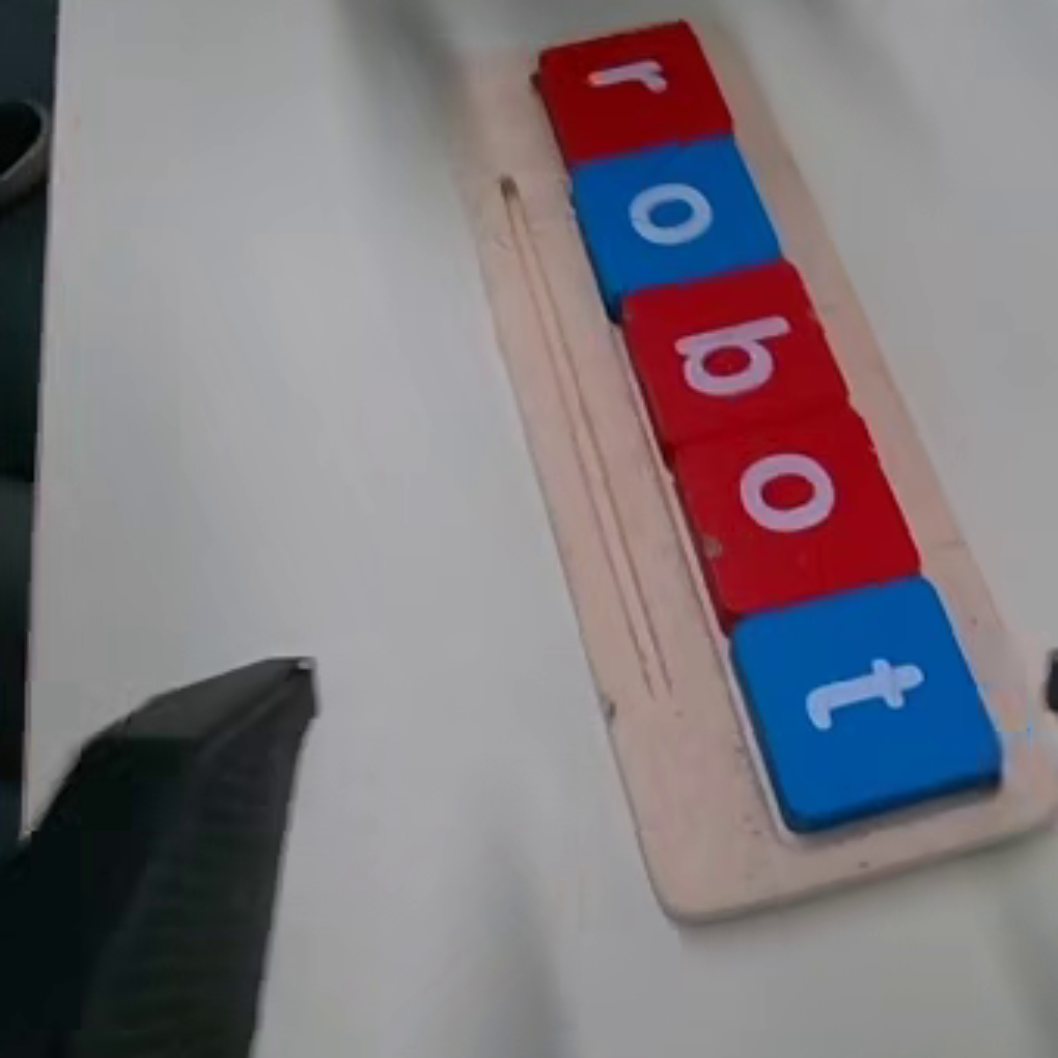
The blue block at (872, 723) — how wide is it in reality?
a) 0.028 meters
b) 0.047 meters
a
